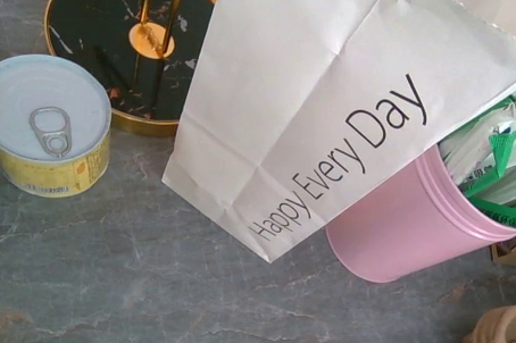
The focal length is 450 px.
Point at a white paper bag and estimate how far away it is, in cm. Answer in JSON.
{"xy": [329, 94], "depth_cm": 19.9}
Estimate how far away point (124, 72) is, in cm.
34.9
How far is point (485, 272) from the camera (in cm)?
47.6
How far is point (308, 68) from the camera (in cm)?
19.4
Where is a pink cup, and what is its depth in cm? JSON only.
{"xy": [408, 231], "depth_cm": 32.2}
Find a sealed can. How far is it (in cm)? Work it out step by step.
Location: (42, 123)
Edges: (41, 55), (41, 195)
Size in pixels = 195 - 55 = 140 px
True size ≈ 9.3 cm
Distance = focal length × true size / size in pixels = 450 × 9.3 / 140 = 29.9 cm
